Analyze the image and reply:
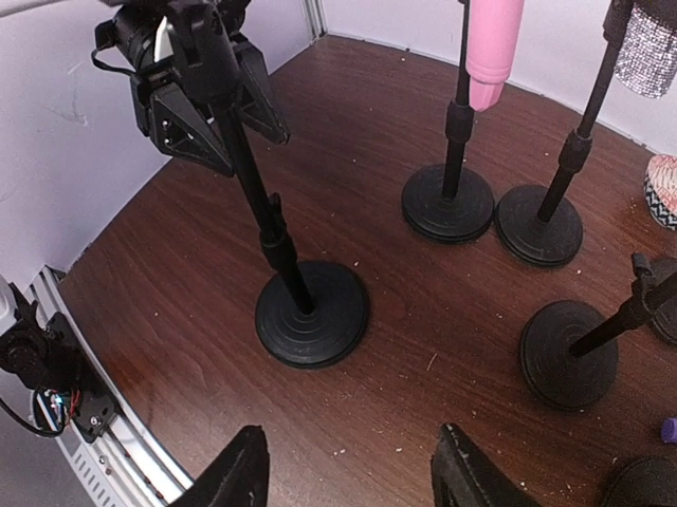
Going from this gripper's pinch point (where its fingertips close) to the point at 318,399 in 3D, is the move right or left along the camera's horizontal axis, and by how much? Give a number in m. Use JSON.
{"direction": "left", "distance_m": 0.025}

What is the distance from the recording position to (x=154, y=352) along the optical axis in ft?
1.188

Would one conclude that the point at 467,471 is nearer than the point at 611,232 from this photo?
Yes

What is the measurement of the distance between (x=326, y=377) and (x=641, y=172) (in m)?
0.512

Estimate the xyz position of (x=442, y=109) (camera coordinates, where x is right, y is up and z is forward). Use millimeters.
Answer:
(147, 211, 492)

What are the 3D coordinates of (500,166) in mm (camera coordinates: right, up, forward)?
(203, 109, 424)

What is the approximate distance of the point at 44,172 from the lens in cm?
39.8

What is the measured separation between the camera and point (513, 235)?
35.6cm

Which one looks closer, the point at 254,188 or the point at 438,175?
the point at 254,188

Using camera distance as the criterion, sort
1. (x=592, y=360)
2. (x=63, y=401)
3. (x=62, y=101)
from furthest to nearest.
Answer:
(x=62, y=101) → (x=63, y=401) → (x=592, y=360)

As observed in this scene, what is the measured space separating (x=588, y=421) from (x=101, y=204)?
72.9cm

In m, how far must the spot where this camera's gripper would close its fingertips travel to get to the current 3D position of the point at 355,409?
0.235

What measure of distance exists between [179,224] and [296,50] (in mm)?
485

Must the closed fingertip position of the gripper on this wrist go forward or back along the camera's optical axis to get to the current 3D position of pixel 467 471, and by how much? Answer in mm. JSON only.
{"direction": "back", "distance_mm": 27}

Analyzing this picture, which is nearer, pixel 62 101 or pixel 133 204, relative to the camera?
pixel 62 101

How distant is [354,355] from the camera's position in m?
0.334

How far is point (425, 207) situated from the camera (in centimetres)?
38.5

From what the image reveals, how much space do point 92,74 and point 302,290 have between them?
0.449 meters

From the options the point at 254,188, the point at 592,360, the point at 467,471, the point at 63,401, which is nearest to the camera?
the point at 467,471

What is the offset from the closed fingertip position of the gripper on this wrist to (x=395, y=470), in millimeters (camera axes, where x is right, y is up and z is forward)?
(44, -140, 182)

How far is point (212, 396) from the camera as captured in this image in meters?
0.330

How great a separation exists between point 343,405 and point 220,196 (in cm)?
31.2

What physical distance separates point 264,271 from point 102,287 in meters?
0.250

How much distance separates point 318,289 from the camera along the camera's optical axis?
0.357 meters

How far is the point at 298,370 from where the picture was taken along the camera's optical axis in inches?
13.16

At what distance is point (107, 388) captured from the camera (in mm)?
339

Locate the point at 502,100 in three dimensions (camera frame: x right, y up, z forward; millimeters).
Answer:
(249, 235, 490)
